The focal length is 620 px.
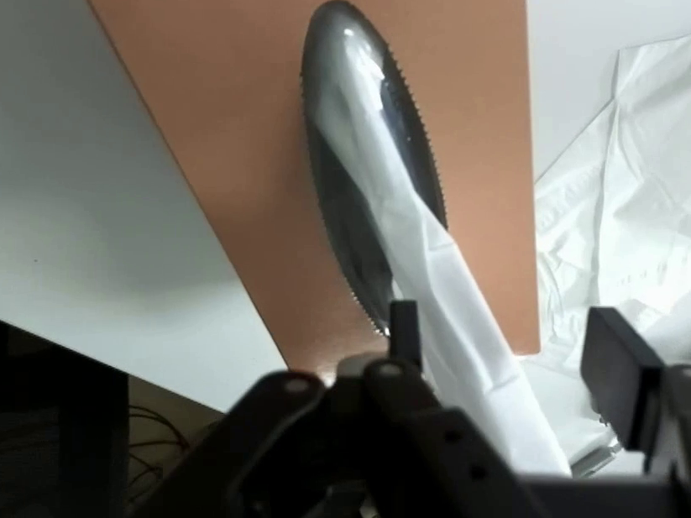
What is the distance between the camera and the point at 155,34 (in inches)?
6.53

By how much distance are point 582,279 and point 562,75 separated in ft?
0.59

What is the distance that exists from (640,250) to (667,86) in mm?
139

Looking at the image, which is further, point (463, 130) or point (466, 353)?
point (463, 130)

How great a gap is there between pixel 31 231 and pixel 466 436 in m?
0.31

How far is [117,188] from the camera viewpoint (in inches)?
12.99

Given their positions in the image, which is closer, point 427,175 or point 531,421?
point 531,421

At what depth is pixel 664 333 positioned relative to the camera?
0.54m

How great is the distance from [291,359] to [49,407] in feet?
1.08

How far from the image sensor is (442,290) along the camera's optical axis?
0.549 feet

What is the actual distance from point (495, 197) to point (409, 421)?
0.469ft

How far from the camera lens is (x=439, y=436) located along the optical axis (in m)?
0.10

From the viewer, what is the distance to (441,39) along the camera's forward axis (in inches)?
7.10

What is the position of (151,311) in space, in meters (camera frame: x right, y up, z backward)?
(-0.119, -0.032, -0.392)

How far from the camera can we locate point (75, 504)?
0.48 meters

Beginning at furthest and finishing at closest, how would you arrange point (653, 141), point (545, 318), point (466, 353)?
point (545, 318) > point (653, 141) > point (466, 353)

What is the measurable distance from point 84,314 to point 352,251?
0.23 meters

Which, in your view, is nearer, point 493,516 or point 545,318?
point 493,516

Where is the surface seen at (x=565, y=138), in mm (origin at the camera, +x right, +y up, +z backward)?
(135, 74, -369)

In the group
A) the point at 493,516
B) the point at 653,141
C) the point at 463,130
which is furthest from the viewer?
the point at 653,141

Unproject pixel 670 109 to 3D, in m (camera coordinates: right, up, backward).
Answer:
(0.200, 0.092, -0.368)

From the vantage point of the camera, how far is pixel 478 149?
20.9 cm

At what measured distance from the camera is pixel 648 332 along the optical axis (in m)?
0.53
